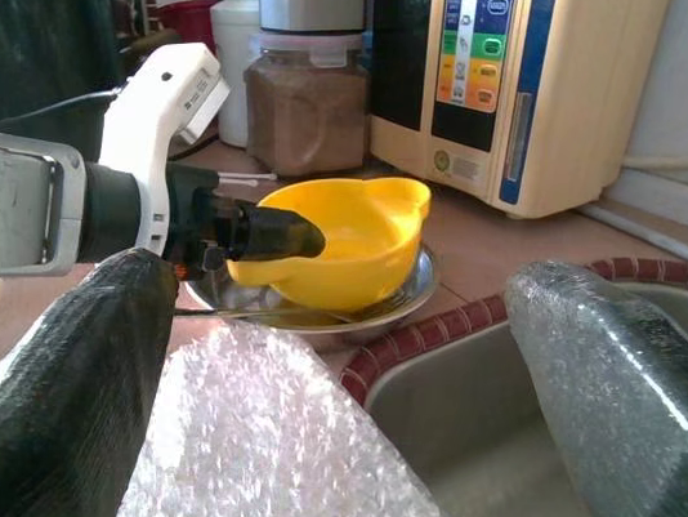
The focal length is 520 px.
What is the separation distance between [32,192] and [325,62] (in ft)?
1.202

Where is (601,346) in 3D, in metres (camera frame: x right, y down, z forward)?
(0.035, 0.012, 0.072)

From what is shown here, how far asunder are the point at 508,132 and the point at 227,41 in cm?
36.8

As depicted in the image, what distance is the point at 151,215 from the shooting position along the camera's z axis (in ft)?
0.768

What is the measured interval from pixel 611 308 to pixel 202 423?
0.586ft

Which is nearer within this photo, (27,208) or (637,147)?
(27,208)

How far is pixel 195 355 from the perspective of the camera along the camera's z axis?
9.80 inches

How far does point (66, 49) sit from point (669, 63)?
20.66 inches

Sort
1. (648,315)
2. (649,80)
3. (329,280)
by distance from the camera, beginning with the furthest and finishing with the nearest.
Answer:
1. (649,80)
2. (329,280)
3. (648,315)

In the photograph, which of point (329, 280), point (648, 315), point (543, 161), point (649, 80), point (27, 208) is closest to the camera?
point (648, 315)

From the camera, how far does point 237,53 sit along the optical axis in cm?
60.5

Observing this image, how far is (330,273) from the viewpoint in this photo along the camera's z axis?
300 millimetres

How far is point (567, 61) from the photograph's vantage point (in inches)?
14.92

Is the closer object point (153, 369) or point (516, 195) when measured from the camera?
point (153, 369)

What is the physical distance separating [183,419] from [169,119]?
0.454 feet

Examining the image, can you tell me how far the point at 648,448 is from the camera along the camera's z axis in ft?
0.211

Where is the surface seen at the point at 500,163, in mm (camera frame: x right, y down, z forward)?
(130, -80, 434)

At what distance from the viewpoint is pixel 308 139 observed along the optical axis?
532mm

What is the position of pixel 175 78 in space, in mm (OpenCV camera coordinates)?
(-82, -88, 246)

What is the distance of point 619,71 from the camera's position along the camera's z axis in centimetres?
41.7

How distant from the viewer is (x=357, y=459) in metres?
0.197

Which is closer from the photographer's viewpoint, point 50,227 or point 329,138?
point 50,227

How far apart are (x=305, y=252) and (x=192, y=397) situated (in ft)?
0.381
